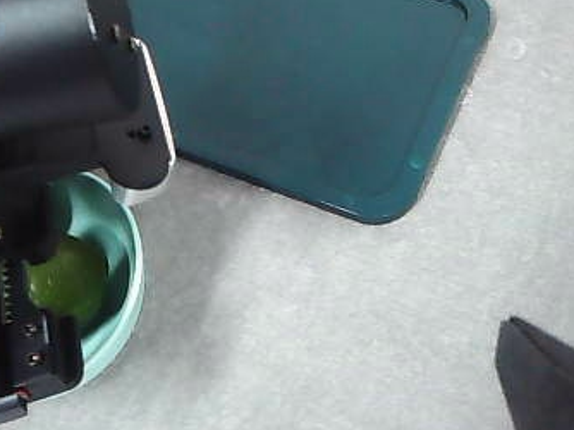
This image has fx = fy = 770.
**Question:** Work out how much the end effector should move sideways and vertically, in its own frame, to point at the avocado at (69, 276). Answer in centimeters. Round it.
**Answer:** Left 7cm / down 11cm

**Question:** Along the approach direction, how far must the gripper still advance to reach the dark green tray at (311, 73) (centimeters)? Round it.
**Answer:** 34cm

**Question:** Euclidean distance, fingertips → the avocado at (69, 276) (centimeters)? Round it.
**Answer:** 26cm

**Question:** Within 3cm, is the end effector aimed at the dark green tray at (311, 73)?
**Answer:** No

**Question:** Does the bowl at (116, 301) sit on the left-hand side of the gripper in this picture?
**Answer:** Yes

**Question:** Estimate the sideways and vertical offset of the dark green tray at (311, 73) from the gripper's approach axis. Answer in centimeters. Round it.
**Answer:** Right 6cm / down 5cm

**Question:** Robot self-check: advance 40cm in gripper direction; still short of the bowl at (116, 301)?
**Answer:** No

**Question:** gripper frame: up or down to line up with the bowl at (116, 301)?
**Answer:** Down

